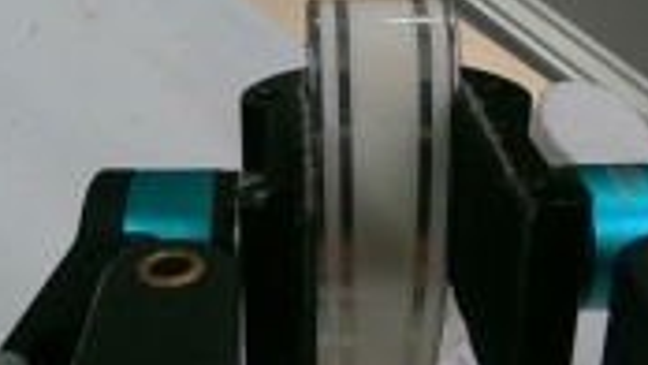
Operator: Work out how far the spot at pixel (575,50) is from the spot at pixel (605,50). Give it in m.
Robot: 0.045
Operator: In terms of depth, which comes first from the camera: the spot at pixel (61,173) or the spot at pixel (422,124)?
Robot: spot at pixel (422,124)
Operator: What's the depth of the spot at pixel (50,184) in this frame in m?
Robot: 0.398
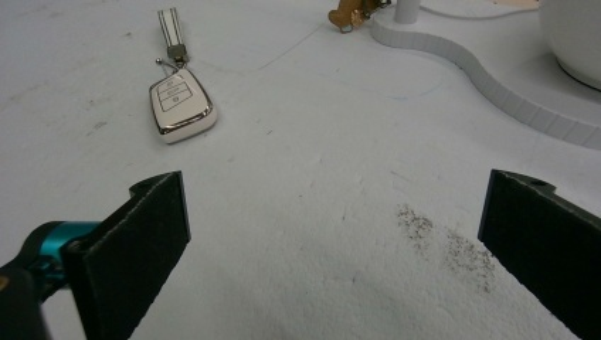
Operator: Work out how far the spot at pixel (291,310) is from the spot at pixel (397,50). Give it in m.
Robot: 0.232
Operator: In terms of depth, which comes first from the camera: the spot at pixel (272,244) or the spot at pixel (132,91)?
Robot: spot at pixel (272,244)
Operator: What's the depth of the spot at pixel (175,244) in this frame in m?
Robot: 0.084
